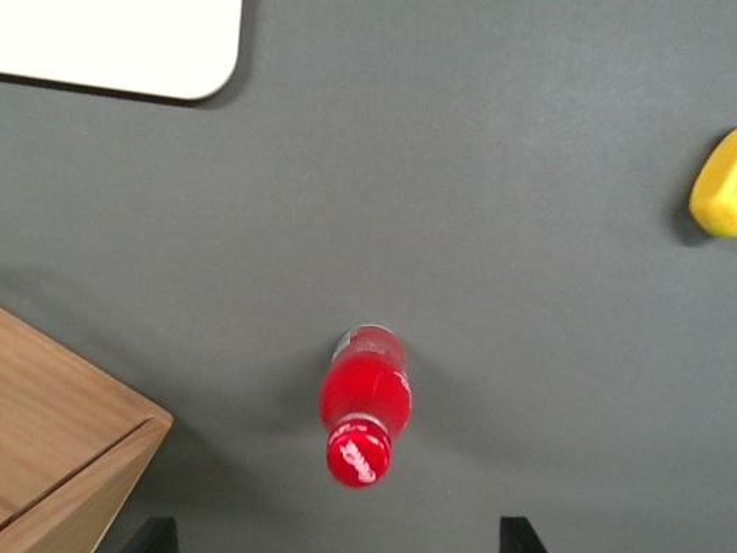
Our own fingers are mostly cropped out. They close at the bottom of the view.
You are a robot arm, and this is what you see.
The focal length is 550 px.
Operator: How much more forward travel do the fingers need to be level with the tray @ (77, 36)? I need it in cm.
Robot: 24.2 centimetres
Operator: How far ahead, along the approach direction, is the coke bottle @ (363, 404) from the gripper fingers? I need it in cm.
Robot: 11.4 centimetres
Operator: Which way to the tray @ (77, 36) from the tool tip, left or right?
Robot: Left
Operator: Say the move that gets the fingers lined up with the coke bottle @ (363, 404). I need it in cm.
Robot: Right: 0.8 centimetres, then up: 0.8 centimetres
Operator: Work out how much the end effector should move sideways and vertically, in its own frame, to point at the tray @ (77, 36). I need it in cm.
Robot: Left: 18.8 centimetres, then up: 23.1 centimetres
